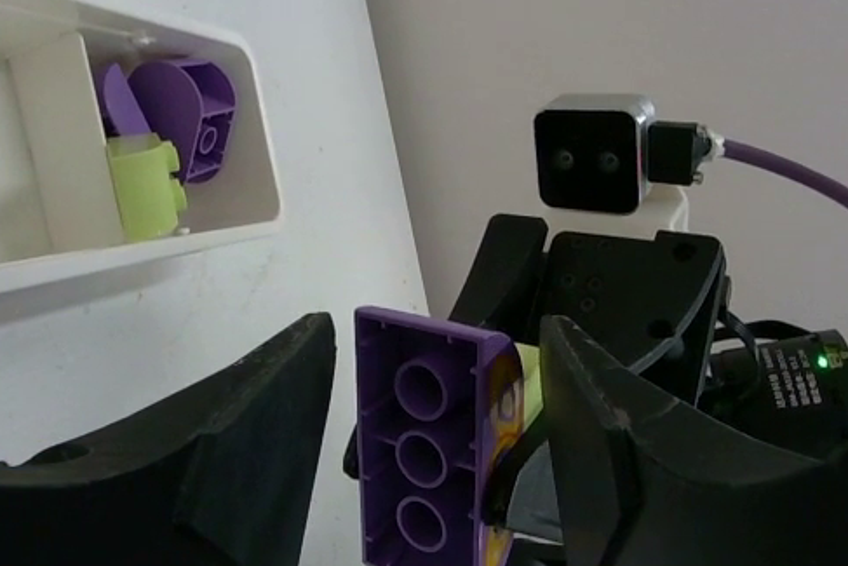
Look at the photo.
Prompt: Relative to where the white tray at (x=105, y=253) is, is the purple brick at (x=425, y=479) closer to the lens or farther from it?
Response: closer

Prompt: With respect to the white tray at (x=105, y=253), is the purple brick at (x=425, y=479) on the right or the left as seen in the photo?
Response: right

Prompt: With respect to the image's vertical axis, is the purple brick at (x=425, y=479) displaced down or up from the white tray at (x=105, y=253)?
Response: down

